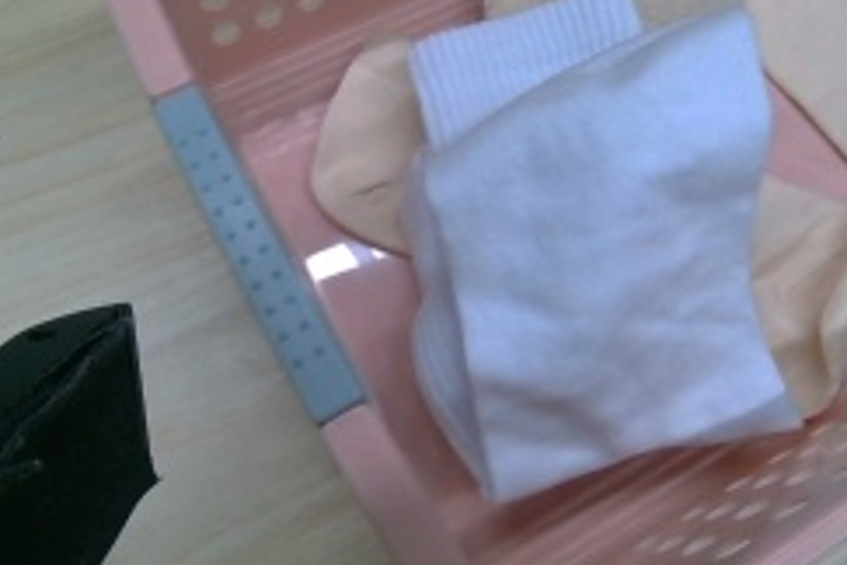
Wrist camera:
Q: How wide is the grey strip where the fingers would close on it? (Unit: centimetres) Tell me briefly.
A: The grey strip has a width of 1.1 cm.
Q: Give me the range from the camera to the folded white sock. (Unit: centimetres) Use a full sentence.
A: The camera depth at the folded white sock is 18.4 cm.
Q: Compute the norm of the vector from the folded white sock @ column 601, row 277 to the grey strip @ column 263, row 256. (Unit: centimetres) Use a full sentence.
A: Measured point to point, the folded white sock and the grey strip are 8.1 cm apart.
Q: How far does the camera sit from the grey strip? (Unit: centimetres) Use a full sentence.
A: In camera coordinates, the grey strip has a depth of 15.1 cm.
